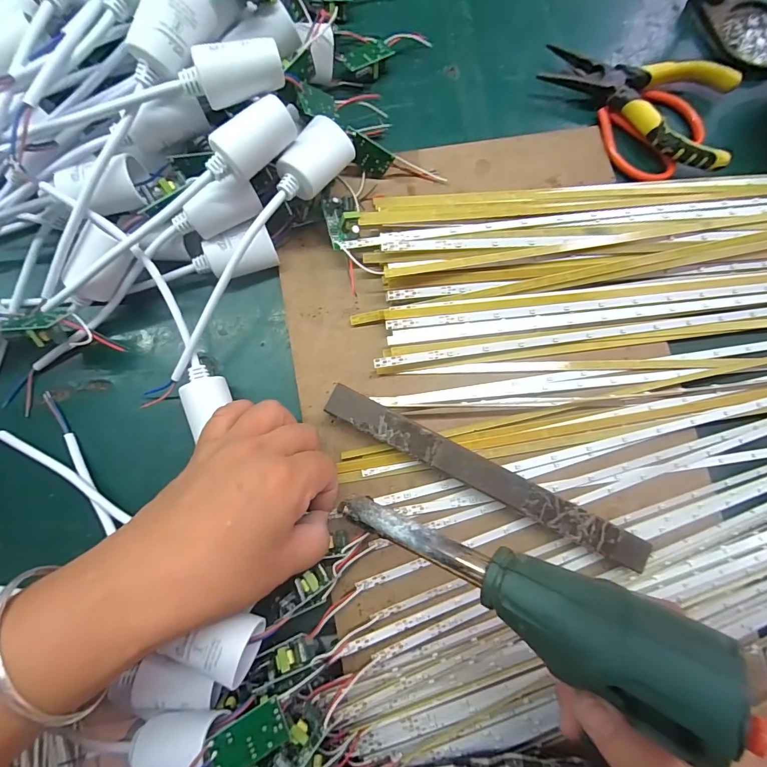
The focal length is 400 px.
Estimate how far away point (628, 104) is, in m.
0.300
